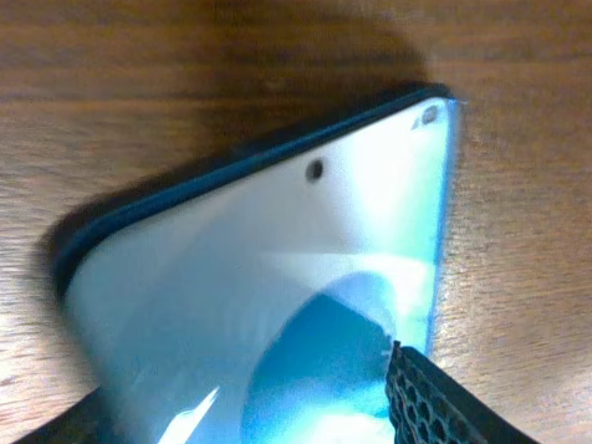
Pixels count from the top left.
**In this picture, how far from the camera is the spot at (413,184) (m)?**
approx. 0.090 m

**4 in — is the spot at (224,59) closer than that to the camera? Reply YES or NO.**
YES

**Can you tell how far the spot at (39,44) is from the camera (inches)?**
approx. 2.6 in

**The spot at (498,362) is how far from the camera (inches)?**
approx. 5.4 in

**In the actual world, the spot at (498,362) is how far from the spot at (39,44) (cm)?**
approx. 15.4 cm

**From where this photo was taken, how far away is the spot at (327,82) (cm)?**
approx. 7.8 cm

